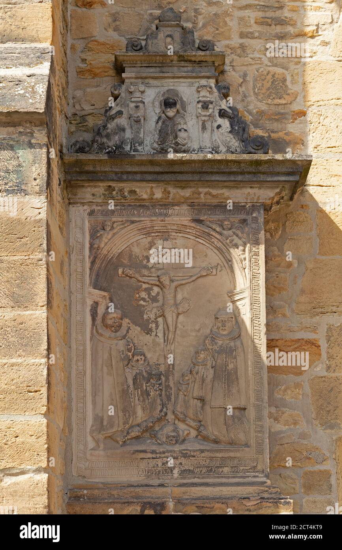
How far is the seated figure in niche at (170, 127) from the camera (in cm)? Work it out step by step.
Edge pixels: (170, 96), (170, 151)
Physical span ~ 32.6 cm
Span in pixels = 151 - 96 = 55 px
Focal length ~ 850 px
Depth = focal length * physical span / span in pixels = 850 * 32.6 / 55 = 503.8 cm
